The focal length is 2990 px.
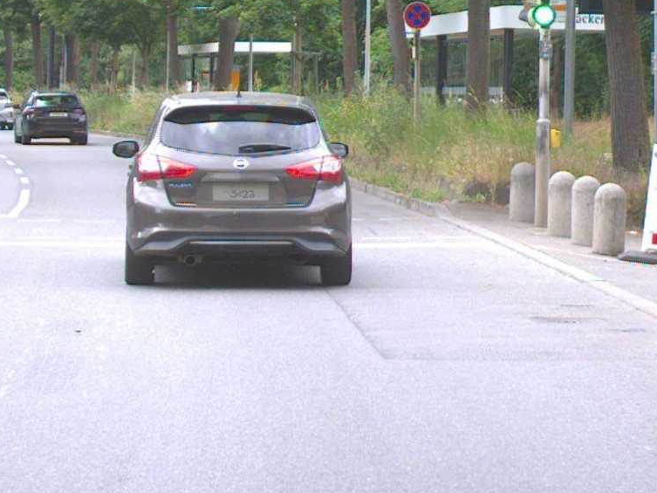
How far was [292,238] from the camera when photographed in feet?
72.6

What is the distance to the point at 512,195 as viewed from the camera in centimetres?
3614

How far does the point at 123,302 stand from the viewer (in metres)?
21.1

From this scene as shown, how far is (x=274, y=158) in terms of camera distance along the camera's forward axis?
22.2 meters

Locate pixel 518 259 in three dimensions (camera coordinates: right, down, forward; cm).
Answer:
(170, 12, 2673)

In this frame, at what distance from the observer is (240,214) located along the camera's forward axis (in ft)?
72.4

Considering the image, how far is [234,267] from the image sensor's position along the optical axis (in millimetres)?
22464

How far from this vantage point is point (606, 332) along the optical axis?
1898cm

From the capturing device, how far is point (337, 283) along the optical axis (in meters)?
23.5

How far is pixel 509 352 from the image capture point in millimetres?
17345
